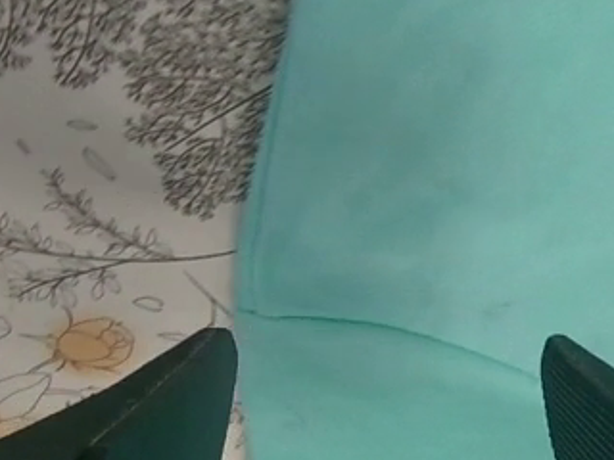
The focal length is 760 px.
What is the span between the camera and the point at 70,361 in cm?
20.4

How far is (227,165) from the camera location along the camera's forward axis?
0.177 metres

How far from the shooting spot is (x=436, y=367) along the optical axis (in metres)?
0.205

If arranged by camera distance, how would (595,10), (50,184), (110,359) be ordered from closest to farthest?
1. (595,10)
2. (50,184)
3. (110,359)

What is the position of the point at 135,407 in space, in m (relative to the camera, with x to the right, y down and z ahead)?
(-0.023, 0.024, 0.103)

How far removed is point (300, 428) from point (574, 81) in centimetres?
12.1

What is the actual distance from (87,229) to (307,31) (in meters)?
0.071

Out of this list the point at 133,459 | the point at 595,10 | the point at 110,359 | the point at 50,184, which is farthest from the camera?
the point at 110,359

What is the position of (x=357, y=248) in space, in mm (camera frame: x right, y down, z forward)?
(13, 5, 187)

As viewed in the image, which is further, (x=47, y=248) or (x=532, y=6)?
(x=47, y=248)

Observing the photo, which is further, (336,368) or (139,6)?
(336,368)

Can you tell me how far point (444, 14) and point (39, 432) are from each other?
11.3 centimetres

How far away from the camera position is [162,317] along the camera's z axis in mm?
198

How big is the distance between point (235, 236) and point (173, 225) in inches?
0.58

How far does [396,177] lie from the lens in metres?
0.178

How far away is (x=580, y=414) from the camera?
0.366ft

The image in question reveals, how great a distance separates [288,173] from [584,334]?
94 millimetres

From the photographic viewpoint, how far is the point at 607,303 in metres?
0.196

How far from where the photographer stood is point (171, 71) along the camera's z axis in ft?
0.544

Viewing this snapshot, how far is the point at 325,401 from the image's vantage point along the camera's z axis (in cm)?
21.2

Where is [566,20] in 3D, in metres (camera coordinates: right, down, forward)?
(0.056, -0.045, 0.159)

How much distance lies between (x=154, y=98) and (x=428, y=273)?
78 millimetres

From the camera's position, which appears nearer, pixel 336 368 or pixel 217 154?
pixel 217 154
